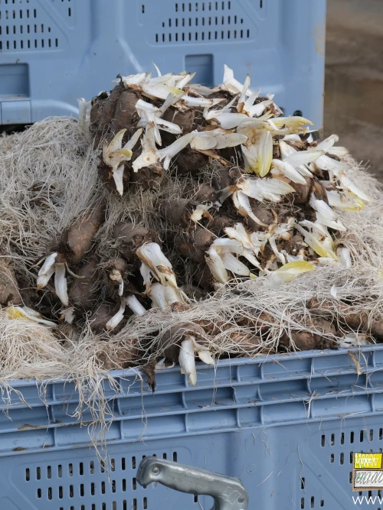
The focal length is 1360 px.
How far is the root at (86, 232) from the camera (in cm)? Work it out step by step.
Edges: (102, 201), (66, 260)
True size ~ 11.4 cm
Apparent size = sqrt((102 - 66)**2 + (260 - 201)**2) = 69 px
Depth = focal length * true size / apparent size = 1360 * 11.4 / 69 = 224.7 cm
